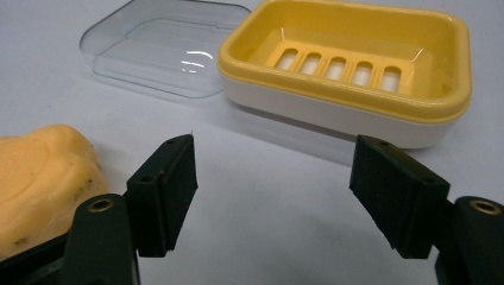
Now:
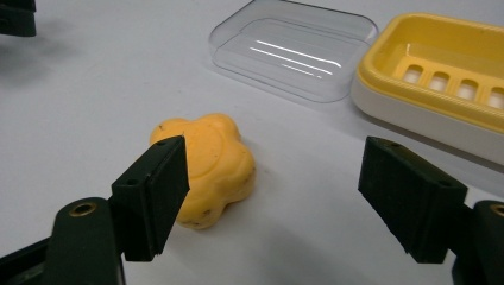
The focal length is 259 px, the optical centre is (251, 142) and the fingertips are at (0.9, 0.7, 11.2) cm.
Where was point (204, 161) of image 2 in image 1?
[17, 182]
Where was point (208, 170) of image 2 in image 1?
[20, 191]
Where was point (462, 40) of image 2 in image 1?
[326, 19]
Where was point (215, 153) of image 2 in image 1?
[33, 171]
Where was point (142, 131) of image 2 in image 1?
out of view
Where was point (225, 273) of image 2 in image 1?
out of view
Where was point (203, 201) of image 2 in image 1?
[12, 229]
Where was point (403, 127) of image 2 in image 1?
[276, 113]
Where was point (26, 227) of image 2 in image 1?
out of view
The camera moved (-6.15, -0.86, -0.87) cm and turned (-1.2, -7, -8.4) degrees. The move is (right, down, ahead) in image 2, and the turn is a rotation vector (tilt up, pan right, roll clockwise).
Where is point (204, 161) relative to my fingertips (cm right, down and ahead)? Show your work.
In image 1: (17, 182)
Lens distortion: small
With the camera's turn undone = (17, 182) rotated by (1.2, 7, 8.4) degrees = (67, 144)
Parallax in x = 67 - 204 = -137 px
Pixels from centre = 67 - 251 = -184 px
Depth = (focal length × move right - pixels from centre × move ahead) / parallax = (259 × (-6.15) - (-184) × (-0.87)) / (-137) = (-1592.85 - 160.08) / (-137) = -1752.93 / (-137) = 12.8 cm
Right of the camera = (x - centre x) × depth / focal length = (204 - 251) × 12.8 / 259 = -2.3 cm
Down from the camera = (y - centre y) × depth / focal length = (161 - 142) × 12.8 / 259 = 0.9 cm
Offset = (right, down, depth) - fingertips = (-2.3, 0.9, 12.8) - (0.9, 0.7, 11.2) = (-3.2, 0.2, 1.6) cm
Between the fingers? maybe
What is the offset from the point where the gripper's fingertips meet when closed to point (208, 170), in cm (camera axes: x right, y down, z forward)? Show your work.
In image 1: (20, 191)
Lens distortion: small
With the camera's turn undone = (20, 191) rotated by (1.2, 7, 8.4) degrees = (68, 152)
Parallax in x = 68 - 208 = -140 px
Pixels from centre = 68 - 251 = -183 px
Depth = (focal length × move right - pixels from centre × move ahead) / parallax = (259 × (-6.15) - (-183) × (-0.87)) / (-140) = (-1592.85 - 159.21) / (-140) = -1752.06 / (-140) = 12.5 cm
Right of the camera = (x - centre x) × depth / focal length = (208 - 251) × 12.5 / 259 = -2.1 cm
Down from the camera = (y - centre y) × depth / focal length = (170 - 142) × 12.5 / 259 = 1.4 cm
Offset = (right, down, depth) - fingertips = (-2.1, 1.4, 12.5) - (0.9, 0.7, 11.2) = (-3.0, 0.7, 1.3) cm
Between the fingers? maybe
